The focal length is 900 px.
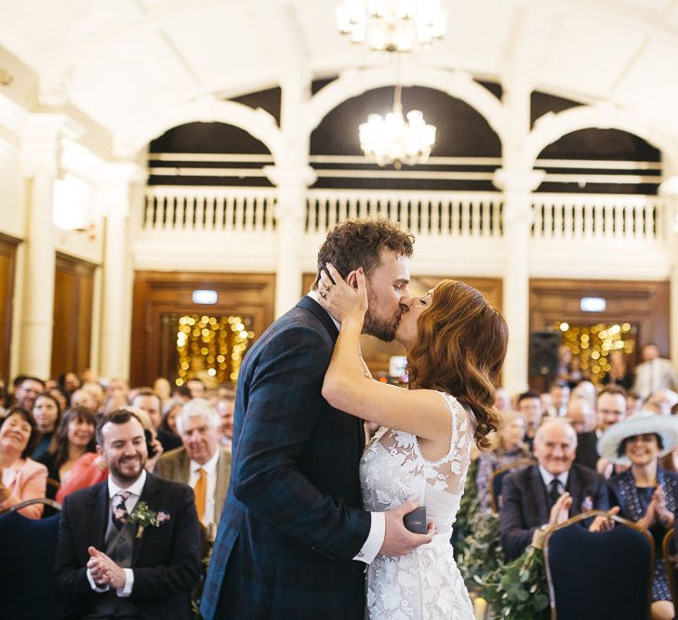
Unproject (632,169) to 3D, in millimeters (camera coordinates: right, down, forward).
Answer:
(4309, -2059, 13125)

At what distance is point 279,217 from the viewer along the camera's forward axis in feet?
40.2

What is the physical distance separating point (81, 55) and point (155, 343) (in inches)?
180

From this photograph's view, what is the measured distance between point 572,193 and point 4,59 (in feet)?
25.8

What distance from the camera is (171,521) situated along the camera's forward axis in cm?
336

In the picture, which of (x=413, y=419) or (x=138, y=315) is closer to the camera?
(x=413, y=419)

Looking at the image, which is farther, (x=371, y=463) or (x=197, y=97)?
(x=197, y=97)

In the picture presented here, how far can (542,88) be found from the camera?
1284 centimetres

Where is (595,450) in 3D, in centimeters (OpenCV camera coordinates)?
(178, 97, 620)

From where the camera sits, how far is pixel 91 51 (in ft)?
33.1

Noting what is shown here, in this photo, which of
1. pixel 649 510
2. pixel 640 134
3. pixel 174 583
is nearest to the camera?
pixel 174 583

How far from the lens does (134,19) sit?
33.1ft

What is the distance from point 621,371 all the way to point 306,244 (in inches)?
180

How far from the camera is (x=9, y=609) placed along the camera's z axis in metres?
3.25

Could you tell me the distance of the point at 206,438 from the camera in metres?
4.46

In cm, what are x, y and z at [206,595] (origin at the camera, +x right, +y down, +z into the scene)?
(-31, 66, 208)

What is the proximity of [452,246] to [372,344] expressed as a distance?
177 centimetres

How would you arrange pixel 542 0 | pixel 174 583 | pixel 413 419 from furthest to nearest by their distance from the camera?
1. pixel 542 0
2. pixel 174 583
3. pixel 413 419

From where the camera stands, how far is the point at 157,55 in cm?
1121

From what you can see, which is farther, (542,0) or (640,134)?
(640,134)

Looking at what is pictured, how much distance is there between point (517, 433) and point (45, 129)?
6.35 m

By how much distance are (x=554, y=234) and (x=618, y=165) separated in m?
1.52

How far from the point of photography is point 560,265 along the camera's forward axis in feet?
40.8
